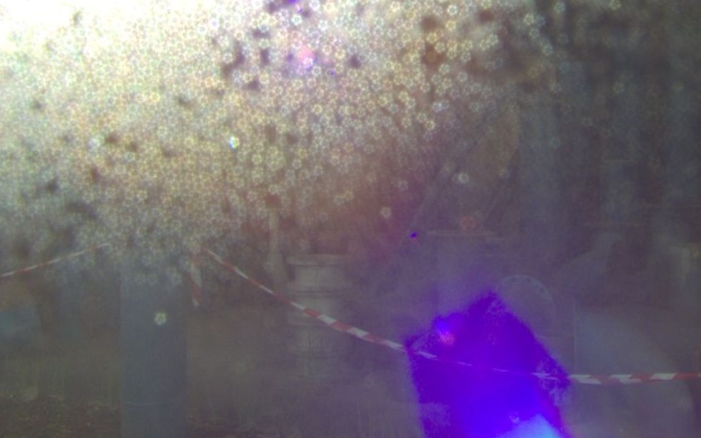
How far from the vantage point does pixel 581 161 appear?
24.9ft

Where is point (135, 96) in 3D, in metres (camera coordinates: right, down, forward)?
(-4.01, -2.20, 16.26)

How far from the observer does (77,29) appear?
21.0 m

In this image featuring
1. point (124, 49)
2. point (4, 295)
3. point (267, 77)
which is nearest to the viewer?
point (4, 295)

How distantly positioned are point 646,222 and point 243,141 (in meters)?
12.6

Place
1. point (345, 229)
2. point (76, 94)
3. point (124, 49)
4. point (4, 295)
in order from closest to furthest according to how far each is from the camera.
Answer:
point (4, 295), point (345, 229), point (76, 94), point (124, 49)

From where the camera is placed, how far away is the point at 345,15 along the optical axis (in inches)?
720

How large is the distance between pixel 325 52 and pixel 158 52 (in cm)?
495

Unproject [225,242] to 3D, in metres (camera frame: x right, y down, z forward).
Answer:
(-1.29, 0.22, 9.14)

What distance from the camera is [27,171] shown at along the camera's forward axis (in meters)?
11.0

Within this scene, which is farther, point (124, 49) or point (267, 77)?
point (124, 49)

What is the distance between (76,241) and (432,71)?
1355 centimetres

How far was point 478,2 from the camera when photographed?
16.7 metres

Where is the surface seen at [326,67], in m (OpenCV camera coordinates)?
(-0.58, -3.50, 20.69)

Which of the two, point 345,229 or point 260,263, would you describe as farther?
point 345,229

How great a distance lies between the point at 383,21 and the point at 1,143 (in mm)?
11938

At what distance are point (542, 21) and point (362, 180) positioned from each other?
5516mm

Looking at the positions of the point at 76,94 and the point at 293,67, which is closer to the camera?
the point at 76,94

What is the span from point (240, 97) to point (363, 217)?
10.6 m

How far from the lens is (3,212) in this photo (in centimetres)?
765

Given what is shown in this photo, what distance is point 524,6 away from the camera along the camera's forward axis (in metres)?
16.8

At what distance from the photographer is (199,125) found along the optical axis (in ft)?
59.0

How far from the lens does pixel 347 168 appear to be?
1556cm
